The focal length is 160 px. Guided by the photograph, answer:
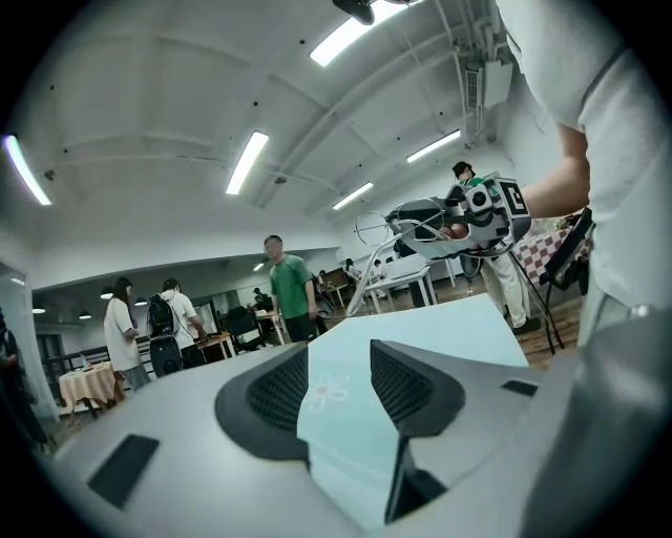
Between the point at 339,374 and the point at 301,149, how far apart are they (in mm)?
3389

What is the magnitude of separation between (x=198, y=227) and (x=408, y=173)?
213.92 inches

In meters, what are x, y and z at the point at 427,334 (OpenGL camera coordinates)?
(0.313, -0.240, -0.495)

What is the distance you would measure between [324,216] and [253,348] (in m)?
4.61

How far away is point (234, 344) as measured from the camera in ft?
7.53

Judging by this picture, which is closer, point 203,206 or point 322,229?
point 203,206

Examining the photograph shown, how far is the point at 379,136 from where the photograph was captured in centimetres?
276.3

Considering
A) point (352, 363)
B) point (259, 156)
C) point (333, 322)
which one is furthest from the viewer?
point (333, 322)

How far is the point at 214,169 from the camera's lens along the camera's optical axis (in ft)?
7.12

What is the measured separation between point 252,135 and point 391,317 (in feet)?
7.23

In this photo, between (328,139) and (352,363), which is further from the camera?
(328,139)

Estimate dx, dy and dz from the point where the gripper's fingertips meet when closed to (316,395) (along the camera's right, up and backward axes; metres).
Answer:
(-0.067, -0.285, -0.239)

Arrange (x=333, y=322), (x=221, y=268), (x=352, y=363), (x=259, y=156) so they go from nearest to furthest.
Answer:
(x=352, y=363) < (x=259, y=156) < (x=333, y=322) < (x=221, y=268)

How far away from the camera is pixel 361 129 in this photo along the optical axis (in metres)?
2.52

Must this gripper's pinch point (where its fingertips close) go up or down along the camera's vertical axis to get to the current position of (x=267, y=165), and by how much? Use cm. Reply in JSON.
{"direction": "up", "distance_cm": 203.3}

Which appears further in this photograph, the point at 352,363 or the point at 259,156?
the point at 259,156

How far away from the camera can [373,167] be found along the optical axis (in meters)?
3.63

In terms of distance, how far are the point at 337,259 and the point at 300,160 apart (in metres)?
3.79

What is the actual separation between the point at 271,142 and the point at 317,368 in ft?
10.60

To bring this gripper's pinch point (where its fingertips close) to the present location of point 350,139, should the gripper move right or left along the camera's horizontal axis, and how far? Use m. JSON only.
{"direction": "right", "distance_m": 0.214}

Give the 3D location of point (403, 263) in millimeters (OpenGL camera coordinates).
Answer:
(922, 54, -2180)

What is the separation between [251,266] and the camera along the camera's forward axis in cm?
594.2

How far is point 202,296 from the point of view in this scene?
4.58 m

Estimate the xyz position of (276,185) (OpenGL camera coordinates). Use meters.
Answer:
(-1.350, 1.763, -3.089)

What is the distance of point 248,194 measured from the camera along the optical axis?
3159mm

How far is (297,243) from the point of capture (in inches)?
170.56

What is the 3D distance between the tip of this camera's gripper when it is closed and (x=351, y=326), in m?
0.77
